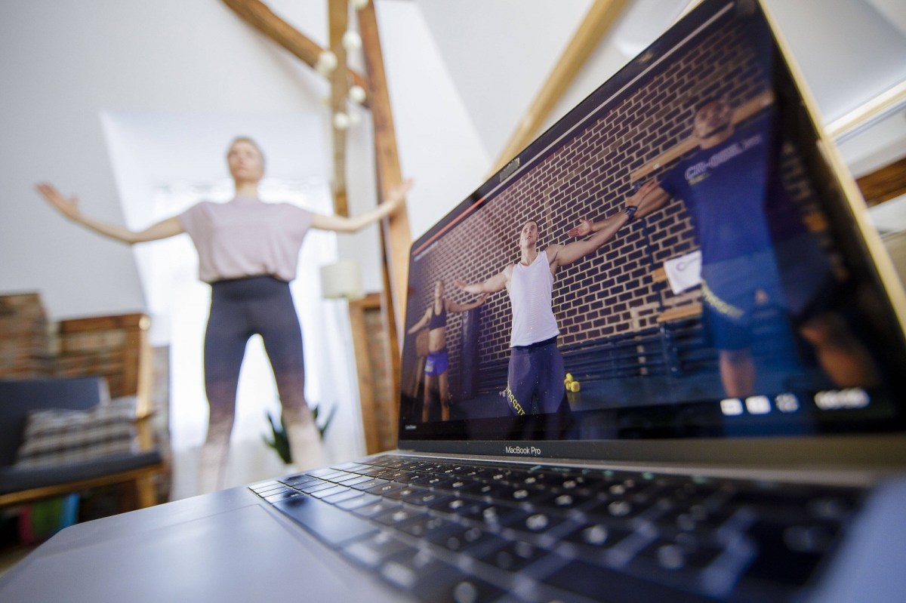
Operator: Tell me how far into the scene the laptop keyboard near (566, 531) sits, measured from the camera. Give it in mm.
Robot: Maybe 185 mm.
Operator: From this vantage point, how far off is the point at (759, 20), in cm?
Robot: Roughly 24.2 cm.
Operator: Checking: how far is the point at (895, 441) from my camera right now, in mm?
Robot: Estimated at 189 mm.
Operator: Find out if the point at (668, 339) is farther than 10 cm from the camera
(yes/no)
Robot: Yes
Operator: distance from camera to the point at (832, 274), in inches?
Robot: Approximately 8.1 in.
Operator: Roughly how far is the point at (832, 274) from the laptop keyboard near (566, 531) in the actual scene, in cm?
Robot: approx 14.7 cm
